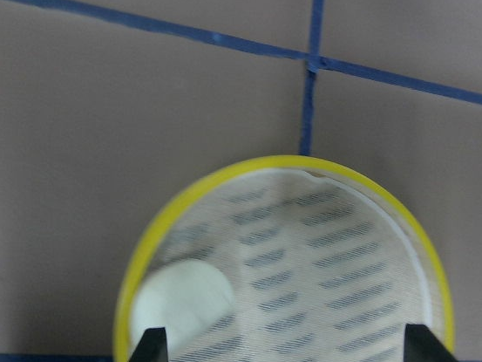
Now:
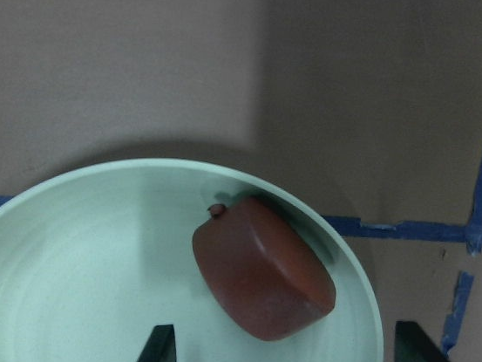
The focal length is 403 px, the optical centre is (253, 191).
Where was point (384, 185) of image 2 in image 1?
out of view
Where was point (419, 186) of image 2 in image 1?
out of view
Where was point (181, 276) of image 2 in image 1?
out of view
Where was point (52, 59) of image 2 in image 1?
out of view
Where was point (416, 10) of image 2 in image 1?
out of view
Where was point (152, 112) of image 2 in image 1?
out of view
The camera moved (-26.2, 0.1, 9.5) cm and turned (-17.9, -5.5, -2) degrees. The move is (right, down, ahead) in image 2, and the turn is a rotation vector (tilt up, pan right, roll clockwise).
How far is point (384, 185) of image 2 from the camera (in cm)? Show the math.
In image 1: out of view, so can't triangulate
Depth ~ 19.7 cm
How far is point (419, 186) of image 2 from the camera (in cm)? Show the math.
In image 1: out of view, so can't triangulate
Depth ~ 19.9 cm
